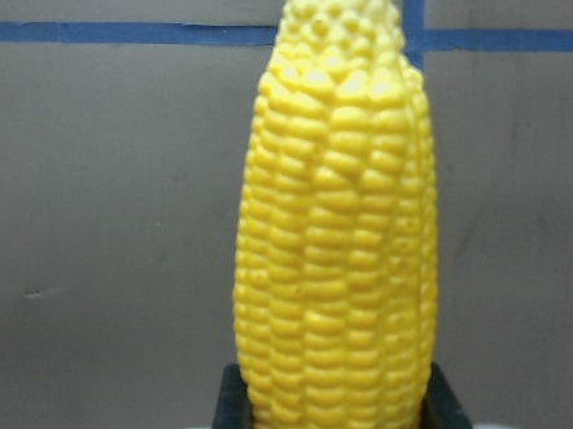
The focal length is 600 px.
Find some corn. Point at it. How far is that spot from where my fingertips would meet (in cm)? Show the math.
Where the fingertips would meet: at (329, 400), depth ~ 16.0 cm
Corn: at (336, 237), depth ~ 13.0 cm
Ahead = object depth - fingertip depth = 13.0 - 16.0 = -3.0 cm
Right of the fingertips ~ -0.1 cm
Down from the fingertips ~ -4.6 cm
Total distance = sqrt(ahead**2 + right**2 + down**2) = sqrt((-3.0)**2 + (-0.1)**2 + (-4.6)**2) = 5.5 cm
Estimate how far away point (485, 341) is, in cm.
29.3
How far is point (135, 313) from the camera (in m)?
0.312
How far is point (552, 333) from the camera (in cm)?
28.9
